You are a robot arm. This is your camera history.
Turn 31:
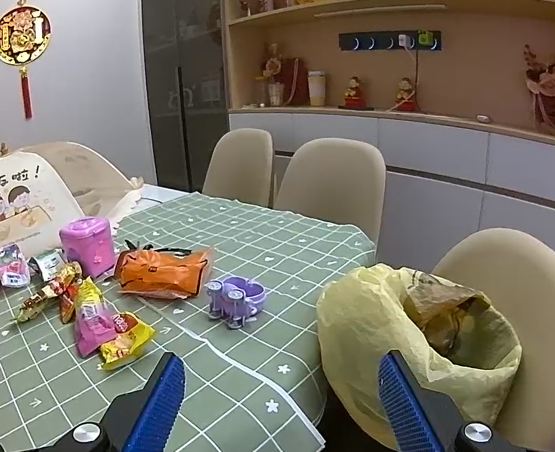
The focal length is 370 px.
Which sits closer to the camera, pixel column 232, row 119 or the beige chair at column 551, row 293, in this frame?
The beige chair at column 551, row 293.
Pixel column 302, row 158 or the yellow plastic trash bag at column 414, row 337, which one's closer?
The yellow plastic trash bag at column 414, row 337.
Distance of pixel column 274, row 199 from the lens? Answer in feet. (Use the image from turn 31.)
4.9 feet.
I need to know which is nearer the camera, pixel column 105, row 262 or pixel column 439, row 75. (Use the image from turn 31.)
Pixel column 105, row 262.
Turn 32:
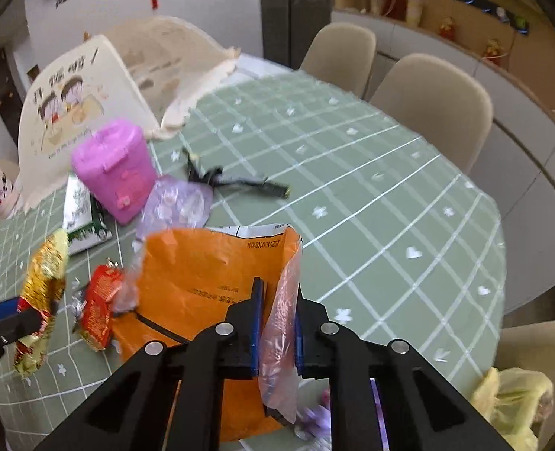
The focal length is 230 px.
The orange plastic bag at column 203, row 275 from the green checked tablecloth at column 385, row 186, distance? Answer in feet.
0.7 feet.
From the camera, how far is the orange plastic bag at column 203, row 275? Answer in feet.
0.5 feet.
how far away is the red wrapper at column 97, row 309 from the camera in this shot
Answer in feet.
0.5 feet.
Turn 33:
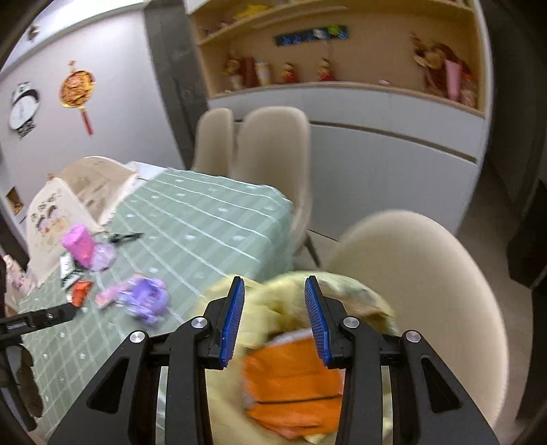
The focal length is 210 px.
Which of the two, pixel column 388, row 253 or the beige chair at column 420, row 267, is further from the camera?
Pixel column 388, row 253.
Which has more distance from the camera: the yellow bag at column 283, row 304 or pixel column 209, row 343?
The yellow bag at column 283, row 304.
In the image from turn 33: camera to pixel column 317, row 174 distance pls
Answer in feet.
3.7 feet.
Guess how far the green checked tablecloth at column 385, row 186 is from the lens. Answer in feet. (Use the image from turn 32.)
0.8 feet.
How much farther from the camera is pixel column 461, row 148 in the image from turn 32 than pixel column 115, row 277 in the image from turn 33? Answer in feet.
0.4 feet.
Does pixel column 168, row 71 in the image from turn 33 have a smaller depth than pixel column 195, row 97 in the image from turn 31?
Yes.
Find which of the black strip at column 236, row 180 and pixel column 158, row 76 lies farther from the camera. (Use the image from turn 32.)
Pixel column 158, row 76.
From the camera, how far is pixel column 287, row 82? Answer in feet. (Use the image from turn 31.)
6.1 feet.
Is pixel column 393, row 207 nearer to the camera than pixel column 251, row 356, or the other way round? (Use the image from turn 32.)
Pixel column 251, row 356.
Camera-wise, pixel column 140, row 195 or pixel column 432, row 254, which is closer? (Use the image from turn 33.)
Pixel column 432, row 254.
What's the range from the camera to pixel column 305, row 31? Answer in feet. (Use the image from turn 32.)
3.6 feet.
